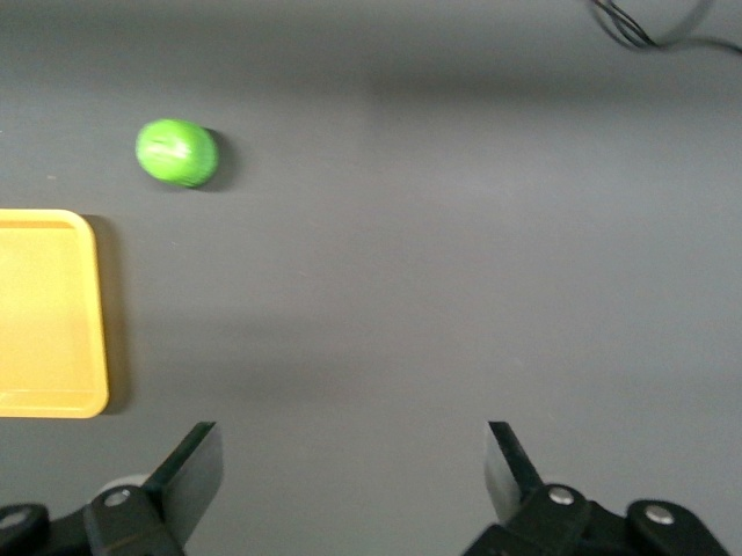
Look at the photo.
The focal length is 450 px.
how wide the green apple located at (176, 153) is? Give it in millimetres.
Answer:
87
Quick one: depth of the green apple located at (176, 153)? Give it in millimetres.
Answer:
476
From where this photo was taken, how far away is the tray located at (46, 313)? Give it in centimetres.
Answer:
57.9
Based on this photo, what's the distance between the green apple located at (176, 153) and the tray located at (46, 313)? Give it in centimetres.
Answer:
29.9
